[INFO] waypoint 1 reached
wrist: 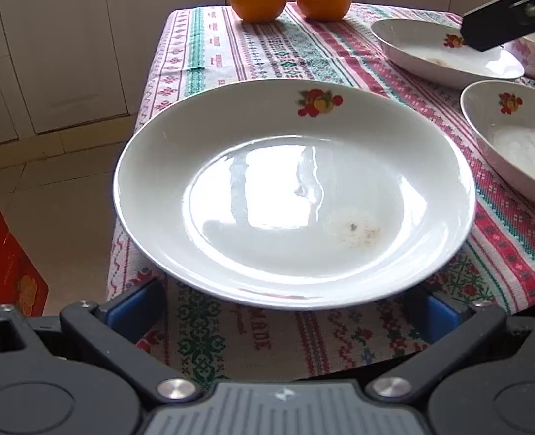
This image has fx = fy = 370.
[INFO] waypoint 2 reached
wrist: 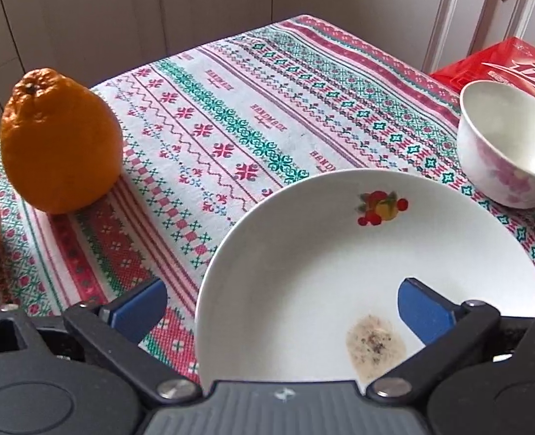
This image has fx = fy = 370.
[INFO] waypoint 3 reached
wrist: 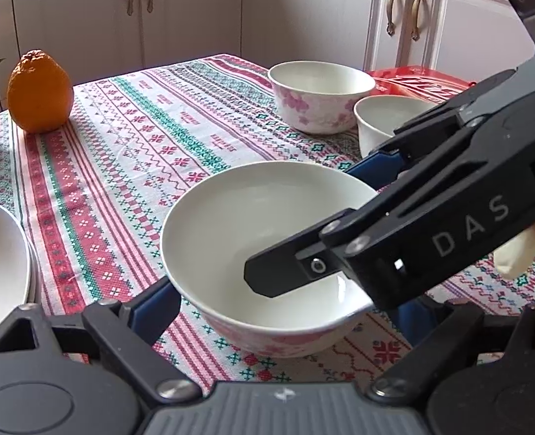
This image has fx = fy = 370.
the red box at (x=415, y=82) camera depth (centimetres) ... 56.1
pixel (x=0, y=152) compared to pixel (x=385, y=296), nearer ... pixel (x=385, y=296)
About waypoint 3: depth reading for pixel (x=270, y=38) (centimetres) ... 110.0
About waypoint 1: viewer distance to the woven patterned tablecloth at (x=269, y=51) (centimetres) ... 37.7
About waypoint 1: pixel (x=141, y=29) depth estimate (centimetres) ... 99.3
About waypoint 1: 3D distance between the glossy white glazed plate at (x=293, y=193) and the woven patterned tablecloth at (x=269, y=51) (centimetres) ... 24.8
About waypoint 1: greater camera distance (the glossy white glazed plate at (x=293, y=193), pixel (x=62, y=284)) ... pixel (x=62, y=284)
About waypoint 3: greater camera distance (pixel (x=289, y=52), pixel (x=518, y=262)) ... pixel (x=289, y=52)
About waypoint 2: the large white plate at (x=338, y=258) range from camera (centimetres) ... 20.6
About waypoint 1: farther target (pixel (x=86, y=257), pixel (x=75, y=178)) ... pixel (x=75, y=178)
